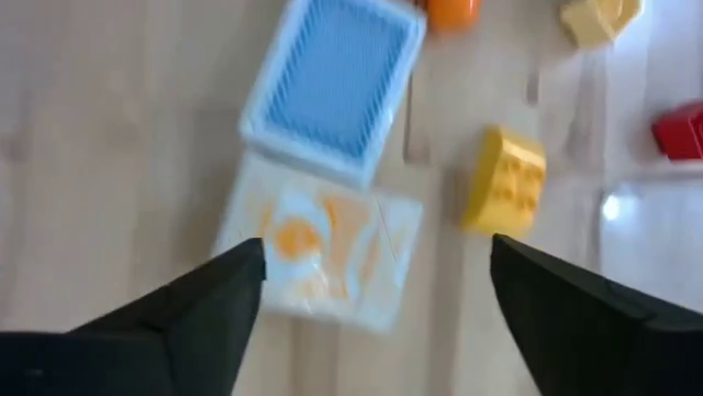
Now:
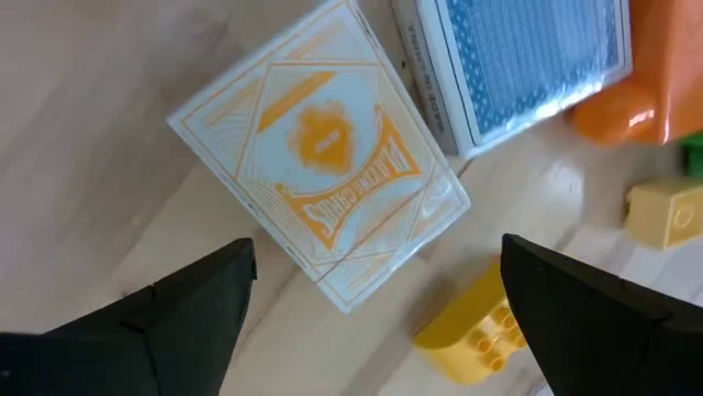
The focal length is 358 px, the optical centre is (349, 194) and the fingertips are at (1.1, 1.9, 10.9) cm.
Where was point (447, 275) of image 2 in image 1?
[454, 164]
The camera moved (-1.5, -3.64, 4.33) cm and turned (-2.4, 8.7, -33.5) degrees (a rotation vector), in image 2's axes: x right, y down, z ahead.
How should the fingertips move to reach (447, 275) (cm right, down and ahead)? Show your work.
In image 1: (454, 164)
Lens distortion: small
Corrected for the turn = (454, 164) rotated by (2.4, -8.7, 33.5) degrees = (403, 197)
Disparity in y = 197 − 275 = -78 px
Pixels from centre = 197 − 194 = 3 px
Depth = (focal length × move down − pixels from centre × move ahead) / disparity = (358 × (-3.64) − 3 × 4.33) / (-78) = (-1303.12 − 12.99) / (-78) = -1316.11 / (-78) = 16.9 cm
Right of the camera = (x − centre x) × depth / focal length = (447 − 349) × 16.9 / 358 = 4.6 cm
Down from the camera = (y − centre y) × depth / focal length = (275 − 194) × 16.9 / 358 = 3.8 cm
From the fingertips = (right, down, depth) − fingertips = (4.6, 3.8, 16.9) − (1.1, 1.9, 10.9) = (3.5, 1.9, 6.0) cm
If I closed now, would that point be between the fingertips? no
